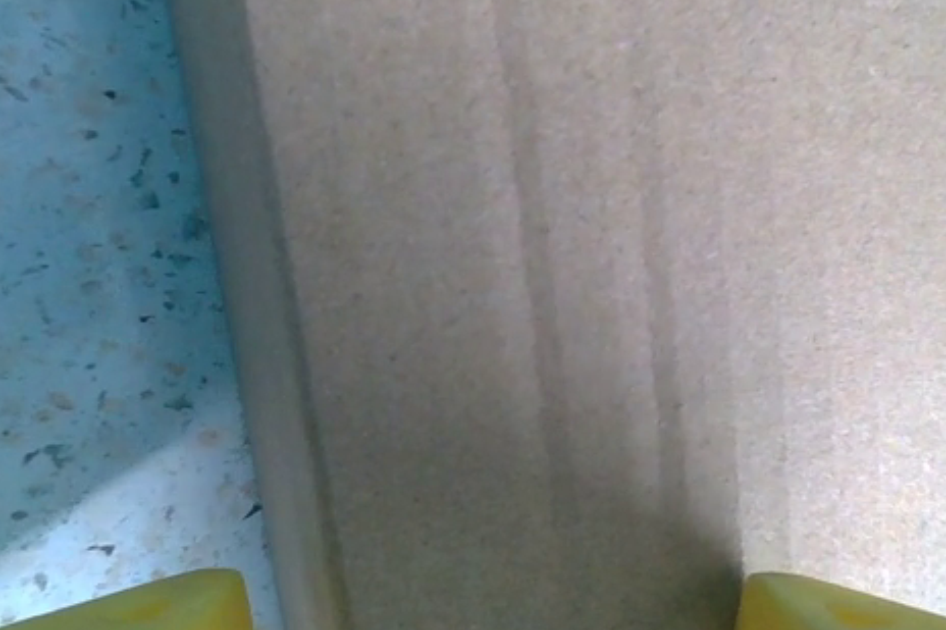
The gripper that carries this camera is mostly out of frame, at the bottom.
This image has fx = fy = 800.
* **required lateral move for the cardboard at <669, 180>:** right
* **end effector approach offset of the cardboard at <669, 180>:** 1.7 centimetres
